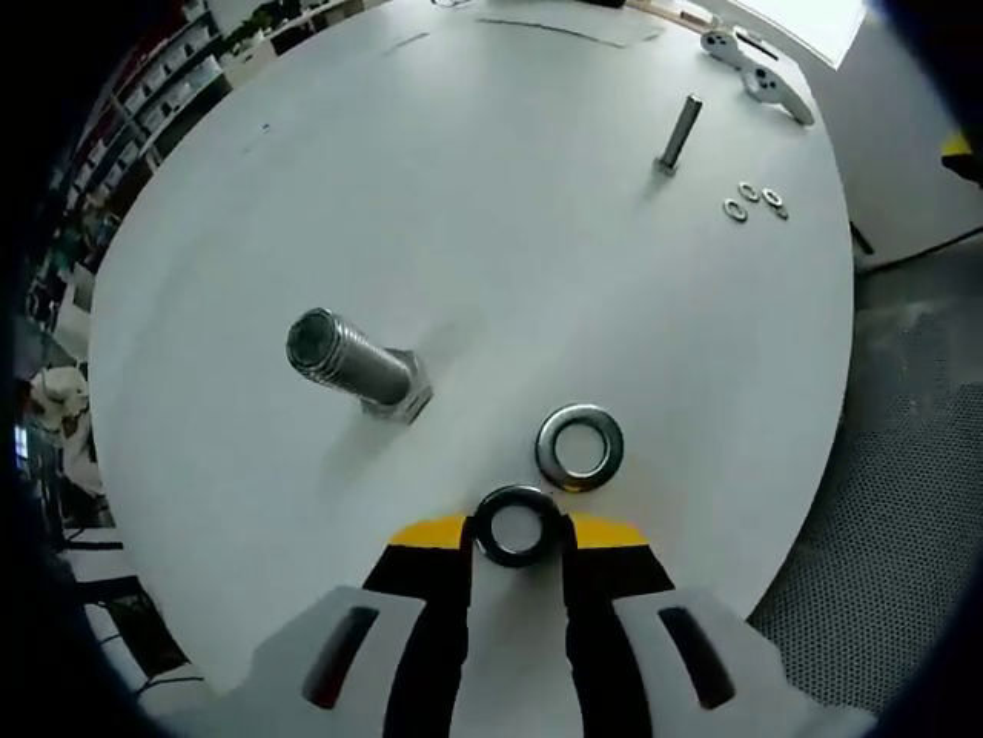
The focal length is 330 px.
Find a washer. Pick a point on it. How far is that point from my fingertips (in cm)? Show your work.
Where the fingertips would meet: pixel (505, 499), depth ≈ 12.4 cm
Washer: pixel (592, 415), depth ≈ 13.2 cm
Ahead = object depth − fingertip depth = 13.2 − 12.4 = 0.8 cm
Right of the fingertips ≈ 3.6 cm
Down from the fingertips ≈ -3.3 cm
Total distance = √(ahead² + right² + down²) = √(0.8² + 3.6² + (-3.3)²) = 4.9 cm
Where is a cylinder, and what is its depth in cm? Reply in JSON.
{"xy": [329, 349], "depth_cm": 7.2}
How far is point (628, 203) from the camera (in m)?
0.158
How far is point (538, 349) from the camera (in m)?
0.140
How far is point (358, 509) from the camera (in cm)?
12.6
